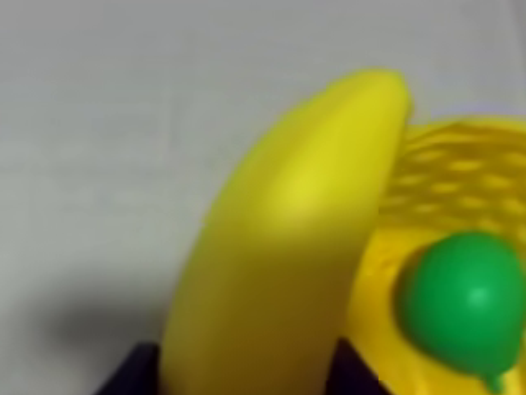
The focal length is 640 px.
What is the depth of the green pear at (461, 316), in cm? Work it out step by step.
True size ~ 6.7 cm
Edge pixels: (436, 358), (507, 242)
Size in pixels = sqrt((507 - 436)**2 + (358 - 242)**2) = 136 px
Distance from the camera = focal length * true size / size in pixels = 640 * 6.7 / 136 = 31.5 cm
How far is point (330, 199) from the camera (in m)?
0.107
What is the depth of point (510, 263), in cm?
29.3
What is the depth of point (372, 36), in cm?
39.1
